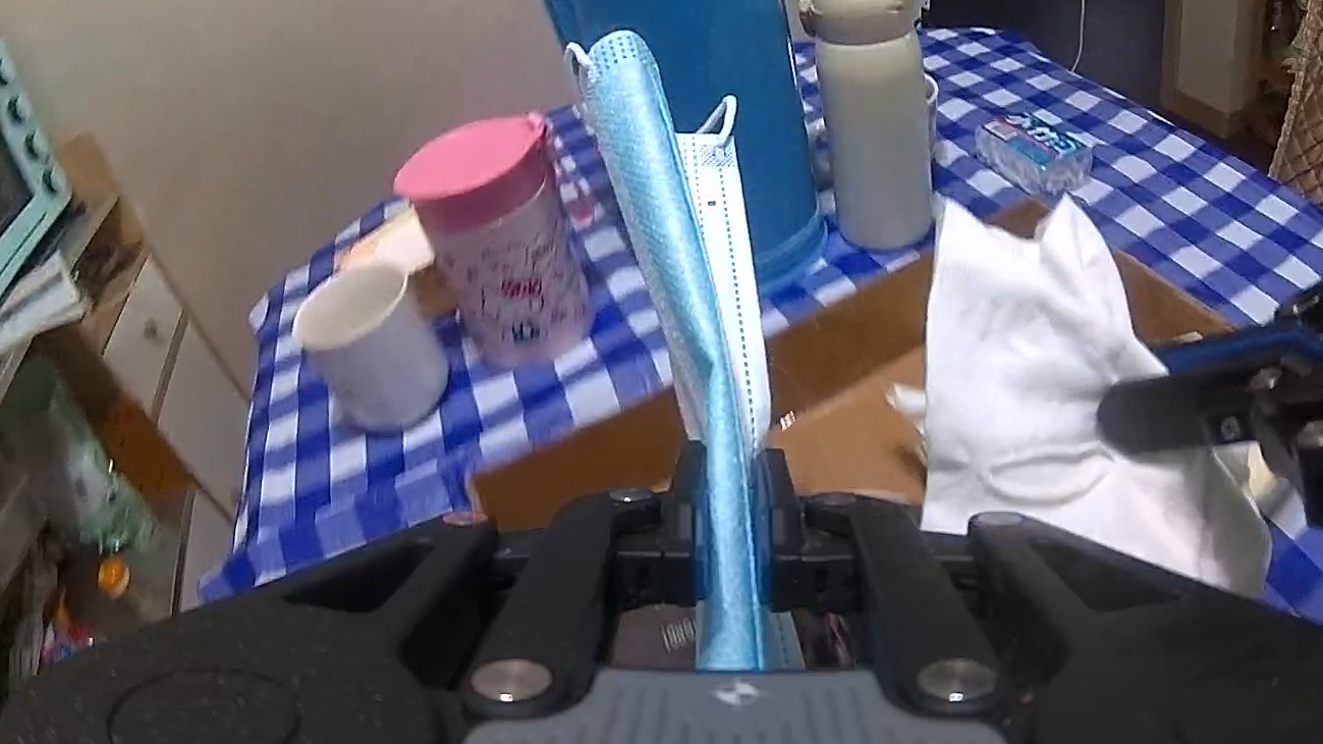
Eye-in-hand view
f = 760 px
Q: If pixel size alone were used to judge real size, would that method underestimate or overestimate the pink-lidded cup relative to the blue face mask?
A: Underestimate
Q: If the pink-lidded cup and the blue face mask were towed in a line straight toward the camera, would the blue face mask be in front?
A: Yes
